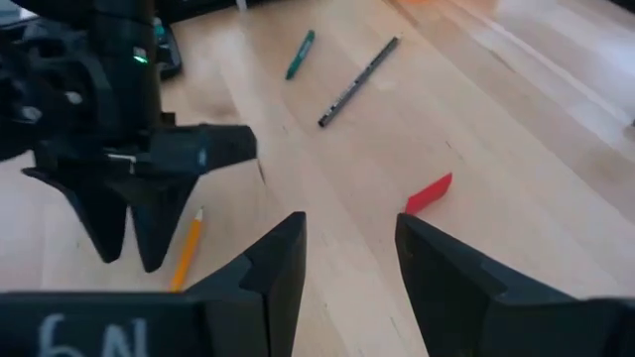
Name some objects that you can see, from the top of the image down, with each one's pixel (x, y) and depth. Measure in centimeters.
green marker: [305, 48]; 37.2 cm
black pen: [332, 111]; 31.5 cm
red plastic piece: [418, 201]; 24.6 cm
yellow pencil: [194, 232]; 25.7 cm

